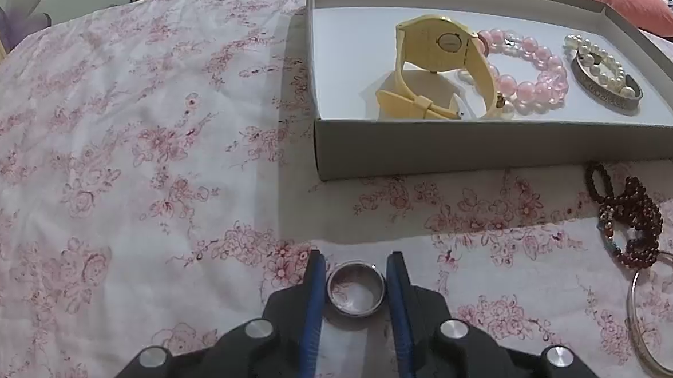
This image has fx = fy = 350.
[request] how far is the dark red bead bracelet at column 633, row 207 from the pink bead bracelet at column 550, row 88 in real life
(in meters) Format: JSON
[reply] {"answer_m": 0.095}
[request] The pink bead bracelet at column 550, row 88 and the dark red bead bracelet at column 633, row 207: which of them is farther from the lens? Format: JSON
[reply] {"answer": "pink bead bracelet"}
